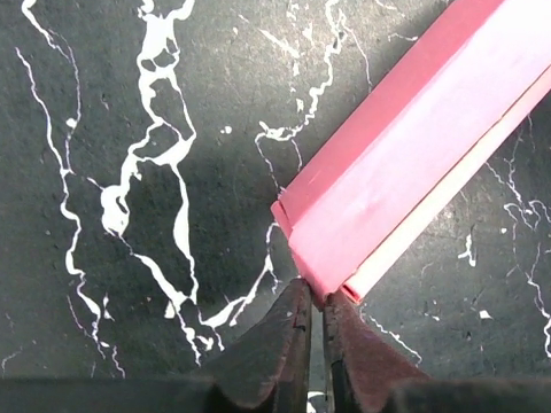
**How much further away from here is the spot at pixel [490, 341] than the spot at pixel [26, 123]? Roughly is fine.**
Roughly 32 millimetres

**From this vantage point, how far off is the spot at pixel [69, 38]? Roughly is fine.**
Roughly 201 millimetres

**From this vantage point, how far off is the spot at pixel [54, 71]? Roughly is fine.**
Roughly 203 millimetres

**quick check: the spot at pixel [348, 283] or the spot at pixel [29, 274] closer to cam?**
The spot at pixel [348, 283]

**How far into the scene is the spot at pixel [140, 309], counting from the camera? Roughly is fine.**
Roughly 221 millimetres

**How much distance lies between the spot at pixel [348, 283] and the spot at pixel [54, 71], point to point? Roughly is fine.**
Roughly 142 millimetres

